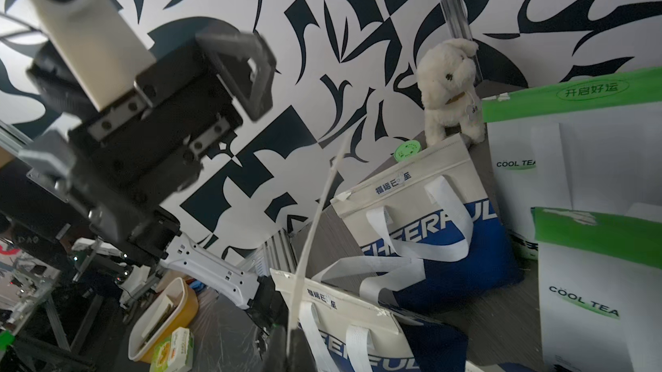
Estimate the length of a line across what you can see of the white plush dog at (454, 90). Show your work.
Actual size ≈ 12.3 cm
Opposite edges: (421, 94), (475, 89)
Size in the image = sqrt((475 - 421)^2 + (94 - 89)^2) = 54 px
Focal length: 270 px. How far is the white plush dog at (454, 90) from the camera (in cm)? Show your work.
Depth = focal length * actual size / size in the image = 270 * 12.3 / 54 = 61.5 cm
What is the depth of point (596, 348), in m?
0.24
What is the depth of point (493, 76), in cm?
73.3
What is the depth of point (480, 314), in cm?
43.1
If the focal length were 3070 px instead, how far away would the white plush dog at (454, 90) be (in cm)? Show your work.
Depth = focal length * actual size / size in the image = 3070 * 12.3 / 54 = 699.3 cm
